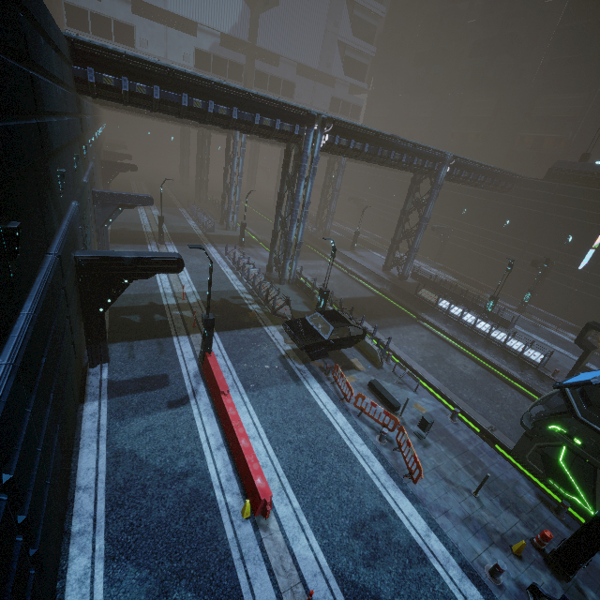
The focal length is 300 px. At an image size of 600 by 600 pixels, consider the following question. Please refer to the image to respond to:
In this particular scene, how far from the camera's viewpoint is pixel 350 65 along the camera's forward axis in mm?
58031

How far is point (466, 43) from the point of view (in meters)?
51.6

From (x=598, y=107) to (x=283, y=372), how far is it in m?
52.7

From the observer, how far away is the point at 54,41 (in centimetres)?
948

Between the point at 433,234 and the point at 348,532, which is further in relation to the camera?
the point at 433,234

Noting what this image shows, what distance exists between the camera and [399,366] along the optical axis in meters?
18.6

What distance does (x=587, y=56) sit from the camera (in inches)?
1452

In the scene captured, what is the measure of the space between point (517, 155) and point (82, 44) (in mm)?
54379

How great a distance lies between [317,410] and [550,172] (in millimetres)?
35380

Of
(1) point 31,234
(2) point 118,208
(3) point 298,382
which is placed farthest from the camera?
(2) point 118,208

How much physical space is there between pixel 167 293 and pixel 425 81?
61380 millimetres

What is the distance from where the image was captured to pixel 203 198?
5103cm

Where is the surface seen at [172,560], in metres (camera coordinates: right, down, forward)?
(-3.15, 6.46, 7.45)

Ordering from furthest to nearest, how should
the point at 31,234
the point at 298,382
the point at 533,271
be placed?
the point at 533,271 → the point at 298,382 → the point at 31,234

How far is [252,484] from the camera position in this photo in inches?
351

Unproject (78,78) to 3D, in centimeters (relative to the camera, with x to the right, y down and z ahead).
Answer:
(-1006, -1006, 1361)

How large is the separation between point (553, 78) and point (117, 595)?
63182 mm

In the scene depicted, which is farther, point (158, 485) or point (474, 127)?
point (474, 127)

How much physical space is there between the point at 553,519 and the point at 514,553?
2588mm

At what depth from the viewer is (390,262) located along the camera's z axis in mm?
32688

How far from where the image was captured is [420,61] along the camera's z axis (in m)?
55.5

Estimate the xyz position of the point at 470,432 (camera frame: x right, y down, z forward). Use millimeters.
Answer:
(7582, 5911, 13367)

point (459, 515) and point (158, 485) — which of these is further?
point (459, 515)
